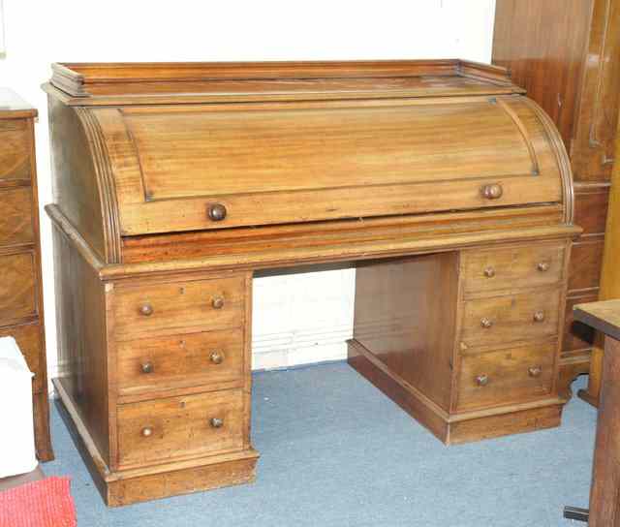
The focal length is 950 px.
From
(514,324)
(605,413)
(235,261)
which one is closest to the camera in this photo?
(605,413)

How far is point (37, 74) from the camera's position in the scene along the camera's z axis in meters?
3.33

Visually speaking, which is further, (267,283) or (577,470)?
(267,283)

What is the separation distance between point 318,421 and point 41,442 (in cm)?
101

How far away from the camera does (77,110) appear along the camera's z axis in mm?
2871

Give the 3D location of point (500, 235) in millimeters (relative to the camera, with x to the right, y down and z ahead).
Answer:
(654, -95, 3248)

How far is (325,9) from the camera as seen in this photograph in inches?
145

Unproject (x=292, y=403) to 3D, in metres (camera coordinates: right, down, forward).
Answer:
(-0.07, 0.55, 3.72)

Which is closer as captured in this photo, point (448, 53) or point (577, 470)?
point (577, 470)

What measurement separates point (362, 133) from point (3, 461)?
1.50m

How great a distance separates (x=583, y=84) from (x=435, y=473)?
1.52 metres

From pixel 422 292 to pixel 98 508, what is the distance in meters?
1.38

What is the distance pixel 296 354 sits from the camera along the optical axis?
160 inches

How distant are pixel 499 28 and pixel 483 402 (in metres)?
1.57

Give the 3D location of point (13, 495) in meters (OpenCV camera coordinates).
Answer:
(-0.71, 0.55, 2.25)

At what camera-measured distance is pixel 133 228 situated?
8.95ft

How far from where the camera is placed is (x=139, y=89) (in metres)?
3.21

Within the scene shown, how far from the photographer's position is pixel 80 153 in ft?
9.42

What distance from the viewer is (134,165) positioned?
277cm

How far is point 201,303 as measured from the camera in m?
2.91

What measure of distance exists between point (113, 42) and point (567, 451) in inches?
86.7

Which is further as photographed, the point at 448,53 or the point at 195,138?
the point at 448,53

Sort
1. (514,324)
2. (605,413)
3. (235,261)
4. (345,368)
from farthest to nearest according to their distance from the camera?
(345,368) > (514,324) > (235,261) > (605,413)
